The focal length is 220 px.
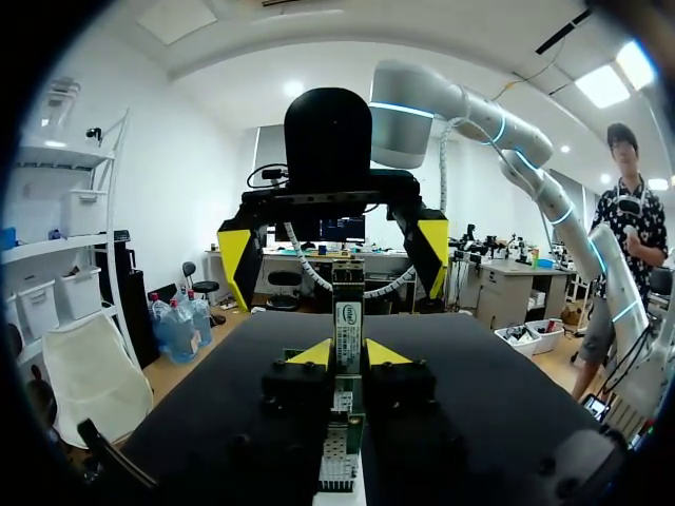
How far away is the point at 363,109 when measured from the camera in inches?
5.50

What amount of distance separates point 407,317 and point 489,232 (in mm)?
2888

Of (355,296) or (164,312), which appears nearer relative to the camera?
(355,296)

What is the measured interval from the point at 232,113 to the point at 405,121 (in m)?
3.126

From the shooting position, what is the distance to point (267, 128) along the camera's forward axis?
2.850m

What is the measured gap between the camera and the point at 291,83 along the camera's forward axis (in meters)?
1.773

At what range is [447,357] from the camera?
0.406 metres

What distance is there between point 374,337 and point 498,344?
0.320 meters

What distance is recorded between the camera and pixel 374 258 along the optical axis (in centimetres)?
287.0

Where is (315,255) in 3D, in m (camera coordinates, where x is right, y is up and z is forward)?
(-0.348, 0.024, 2.413)

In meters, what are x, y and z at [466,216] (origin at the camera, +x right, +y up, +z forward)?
(1.680, 0.583, 2.781)

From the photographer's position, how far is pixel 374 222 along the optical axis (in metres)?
2.949

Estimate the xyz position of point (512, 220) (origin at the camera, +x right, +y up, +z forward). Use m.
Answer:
(2.504, 0.565, 2.675)

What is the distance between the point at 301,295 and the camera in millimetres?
2919

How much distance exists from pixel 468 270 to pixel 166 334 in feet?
9.415

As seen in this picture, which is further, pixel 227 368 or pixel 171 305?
pixel 171 305

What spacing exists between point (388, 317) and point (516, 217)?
3287mm

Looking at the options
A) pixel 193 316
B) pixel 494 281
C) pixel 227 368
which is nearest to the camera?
pixel 227 368

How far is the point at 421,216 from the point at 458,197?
10.413 feet

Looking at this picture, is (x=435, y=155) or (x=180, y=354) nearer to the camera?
(x=180, y=354)

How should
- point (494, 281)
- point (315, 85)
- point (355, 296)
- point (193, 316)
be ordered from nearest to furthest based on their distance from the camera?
point (355, 296)
point (193, 316)
point (494, 281)
point (315, 85)

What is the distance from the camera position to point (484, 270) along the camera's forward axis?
1.812 meters

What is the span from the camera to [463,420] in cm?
22.5
